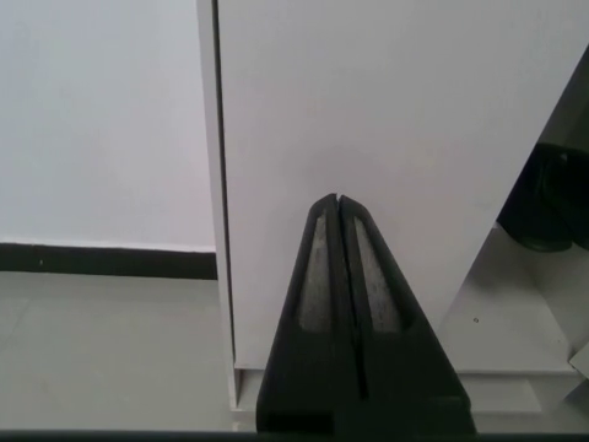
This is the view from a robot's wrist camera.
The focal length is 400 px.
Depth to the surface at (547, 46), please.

244 millimetres.

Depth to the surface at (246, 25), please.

229 millimetres.

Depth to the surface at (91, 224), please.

680 millimetres.

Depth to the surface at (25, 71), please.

521 millimetres.

